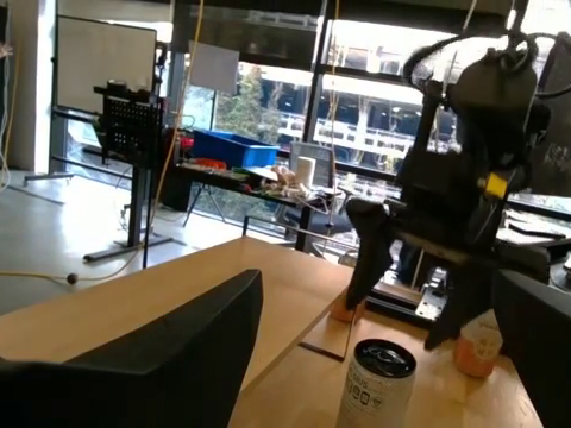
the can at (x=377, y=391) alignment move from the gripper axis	right: 1.9cm and down: 17.5cm
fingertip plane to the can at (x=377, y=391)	13.9cm
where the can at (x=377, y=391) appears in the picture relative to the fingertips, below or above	below
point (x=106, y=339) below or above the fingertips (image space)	below
